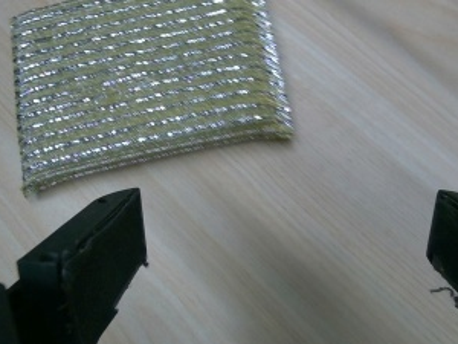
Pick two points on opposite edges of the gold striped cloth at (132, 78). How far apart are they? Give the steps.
True size ≈ 12.9 cm
Edges: (18, 103), (274, 48)
Size in pixels = sqrt((274 - 18)^2 + (103 - 48)^2) = 262 px
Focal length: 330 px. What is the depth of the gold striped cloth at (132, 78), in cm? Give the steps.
Distance from the camera = focal length * true size / size in pixels = 330 * 12.9 / 262 = 16.2 cm
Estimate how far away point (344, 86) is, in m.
0.158
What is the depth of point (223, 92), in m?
0.152
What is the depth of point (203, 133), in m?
0.148
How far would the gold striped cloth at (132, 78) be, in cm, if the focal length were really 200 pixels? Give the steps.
Distance from the camera = focal length * true size / size in pixels = 200 * 12.9 / 262 = 9.8 cm
